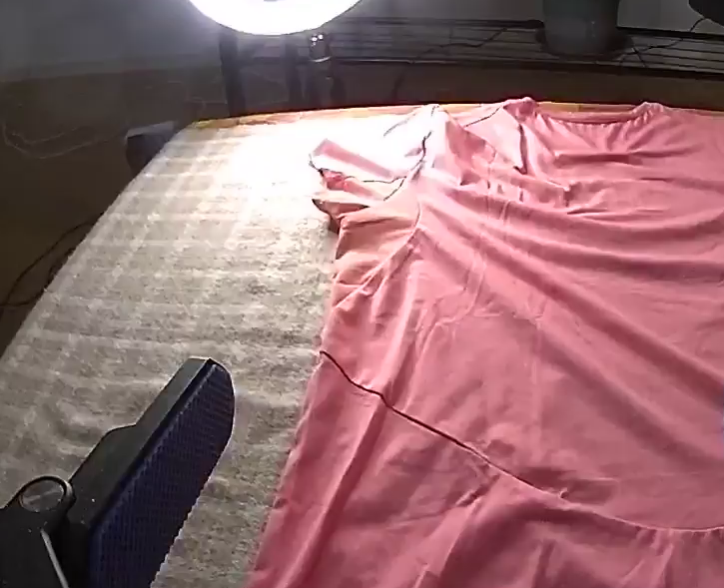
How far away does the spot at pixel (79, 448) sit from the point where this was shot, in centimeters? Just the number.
36.3

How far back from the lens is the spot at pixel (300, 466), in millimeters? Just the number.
330

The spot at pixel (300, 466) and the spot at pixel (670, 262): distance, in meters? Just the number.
0.293

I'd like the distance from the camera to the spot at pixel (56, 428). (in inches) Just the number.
14.9

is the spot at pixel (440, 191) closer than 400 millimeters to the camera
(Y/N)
N.

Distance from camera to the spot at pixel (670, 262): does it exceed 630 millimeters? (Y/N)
N.

